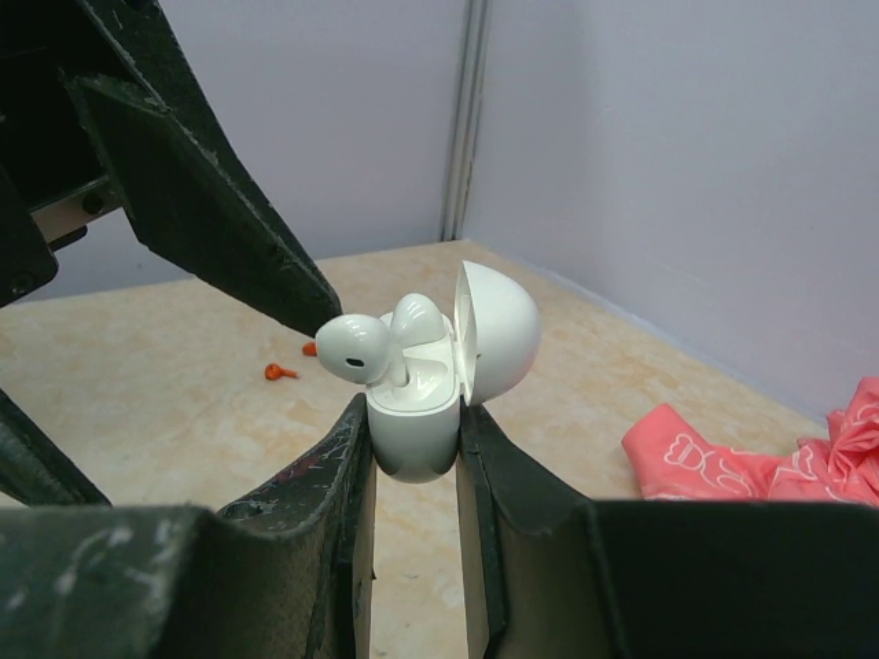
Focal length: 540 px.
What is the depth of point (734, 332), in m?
0.63
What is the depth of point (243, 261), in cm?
12.3
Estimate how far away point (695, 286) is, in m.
0.66
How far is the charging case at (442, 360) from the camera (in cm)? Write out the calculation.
Real size ≈ 4.8 cm
Endpoints: (373, 445), (508, 279)
Apparent size = sqrt((508 - 373)^2 + (445 - 279)^2) = 214 px
Distance from the camera = focal length * real size / apparent size = 540 * 4.8 / 214 = 12.1 cm
